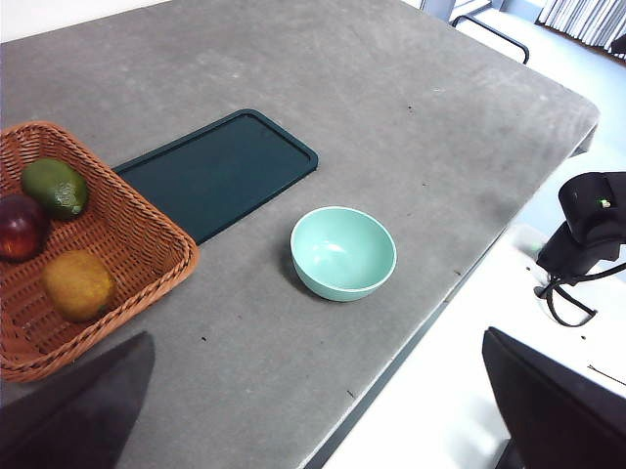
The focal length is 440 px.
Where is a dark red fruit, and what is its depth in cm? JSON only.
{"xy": [20, 228], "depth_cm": 43.3}
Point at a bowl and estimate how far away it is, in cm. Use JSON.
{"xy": [342, 252], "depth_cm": 54.3}
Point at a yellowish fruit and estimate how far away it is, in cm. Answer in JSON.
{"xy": [79, 283], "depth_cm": 41.0}
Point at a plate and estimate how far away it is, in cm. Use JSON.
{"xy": [220, 171], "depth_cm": 60.7}
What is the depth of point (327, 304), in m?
0.504
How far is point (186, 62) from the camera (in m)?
0.770
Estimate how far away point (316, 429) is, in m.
0.415
